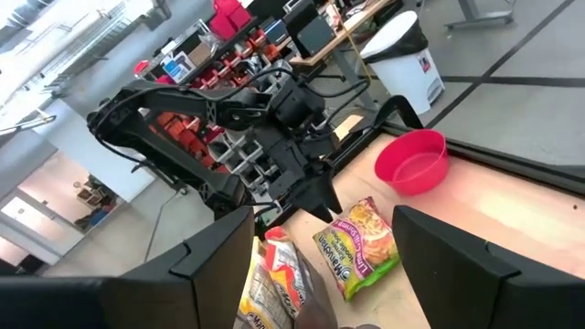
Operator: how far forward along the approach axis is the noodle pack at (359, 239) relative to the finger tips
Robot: 26.1 centimetres.
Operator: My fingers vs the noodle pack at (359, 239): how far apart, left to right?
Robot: 8.2 centimetres to the right.
